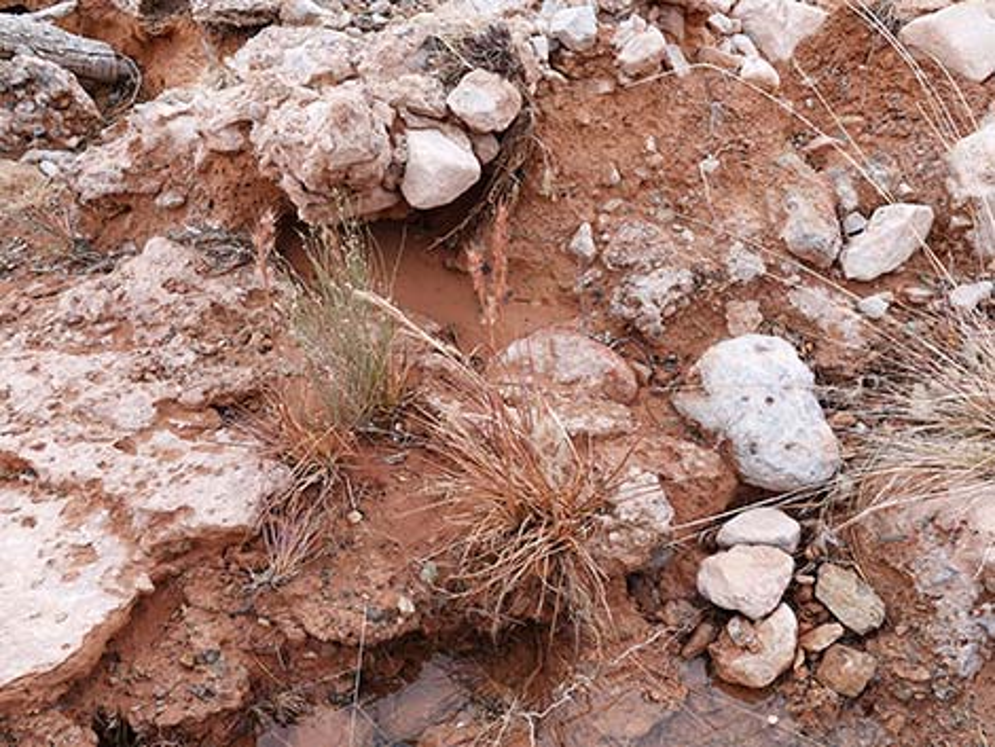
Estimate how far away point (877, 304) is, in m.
2.88
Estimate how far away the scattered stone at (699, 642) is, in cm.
254.5
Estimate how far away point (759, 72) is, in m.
3.18
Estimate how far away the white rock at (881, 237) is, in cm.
294.1
